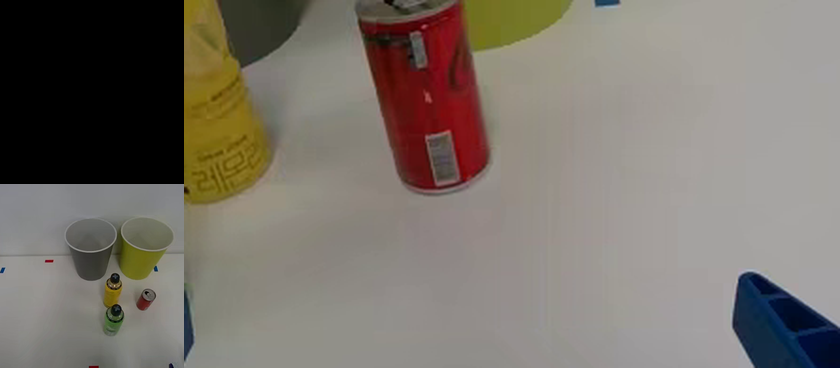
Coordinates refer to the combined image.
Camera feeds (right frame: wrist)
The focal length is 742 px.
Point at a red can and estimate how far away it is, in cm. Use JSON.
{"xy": [424, 83], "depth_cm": 35.6}
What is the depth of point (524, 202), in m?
0.376
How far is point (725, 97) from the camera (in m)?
0.430
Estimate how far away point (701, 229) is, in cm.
34.0
